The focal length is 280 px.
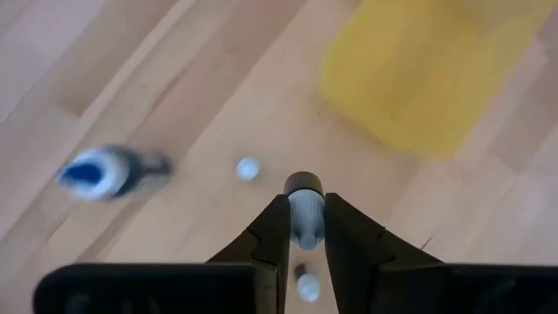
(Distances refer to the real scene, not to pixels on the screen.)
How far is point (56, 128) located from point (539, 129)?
456 mm

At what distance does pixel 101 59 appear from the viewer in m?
0.242

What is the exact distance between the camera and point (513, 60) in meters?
0.284

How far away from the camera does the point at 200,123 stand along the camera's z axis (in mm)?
250

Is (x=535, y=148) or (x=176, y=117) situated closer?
(x=176, y=117)

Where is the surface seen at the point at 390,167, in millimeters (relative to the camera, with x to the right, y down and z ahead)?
(104, 8, 270)

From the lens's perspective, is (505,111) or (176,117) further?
(505,111)

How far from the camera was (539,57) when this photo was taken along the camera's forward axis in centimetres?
28.7

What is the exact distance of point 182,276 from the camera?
3.5 centimetres

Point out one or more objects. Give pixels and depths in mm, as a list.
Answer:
- blue-topped bottle (104, 170): 160 mm

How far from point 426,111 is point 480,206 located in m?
0.109

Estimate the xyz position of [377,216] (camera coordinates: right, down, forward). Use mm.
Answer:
(91, 54, 268)

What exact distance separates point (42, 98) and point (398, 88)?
318mm

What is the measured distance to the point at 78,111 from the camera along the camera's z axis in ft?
0.783

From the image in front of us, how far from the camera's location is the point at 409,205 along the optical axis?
271 mm

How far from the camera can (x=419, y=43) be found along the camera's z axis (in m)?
0.275

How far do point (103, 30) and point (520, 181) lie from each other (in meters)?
0.420
